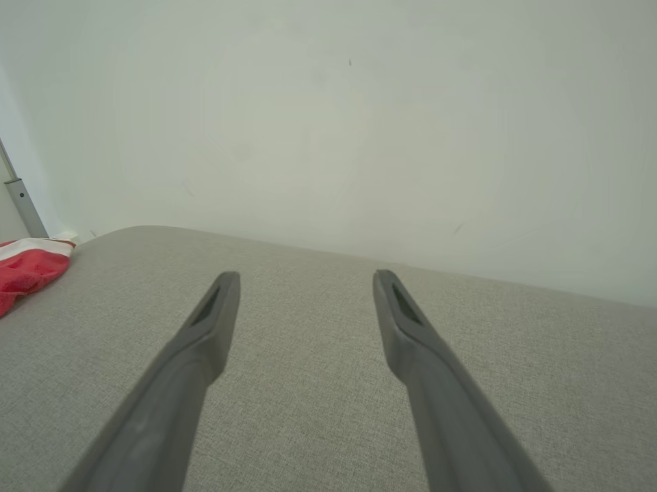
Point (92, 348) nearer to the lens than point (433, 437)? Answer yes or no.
No
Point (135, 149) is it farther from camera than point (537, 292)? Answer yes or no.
Yes
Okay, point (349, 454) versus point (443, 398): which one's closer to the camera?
Point (443, 398)
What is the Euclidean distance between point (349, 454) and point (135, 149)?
78.1 cm
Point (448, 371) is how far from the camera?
7.4 cm
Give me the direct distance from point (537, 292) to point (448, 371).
36.2 cm
